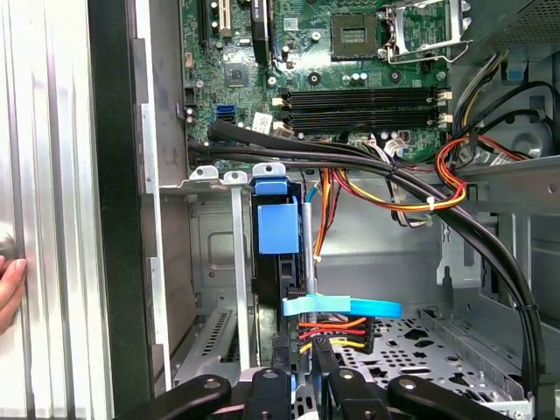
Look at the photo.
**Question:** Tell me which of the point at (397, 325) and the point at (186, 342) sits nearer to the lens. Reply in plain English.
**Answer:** Looking at the point at (397, 325) and the point at (186, 342), what sits nearer the lens is the point at (186, 342).

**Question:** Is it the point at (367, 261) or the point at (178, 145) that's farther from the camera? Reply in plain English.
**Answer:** Of the point at (367, 261) and the point at (178, 145), the more distant from the viewpoint is the point at (367, 261).

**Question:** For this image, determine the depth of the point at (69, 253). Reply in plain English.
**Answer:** In camera coordinates, the point at (69, 253) has a depth of 34.1 centimeters.

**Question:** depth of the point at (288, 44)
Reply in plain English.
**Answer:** The distance between the lens and the point at (288, 44) is 31.8 centimeters.

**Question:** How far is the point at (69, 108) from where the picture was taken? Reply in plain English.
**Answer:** Measured from the camera, the point at (69, 108) is 33.5 centimeters away.

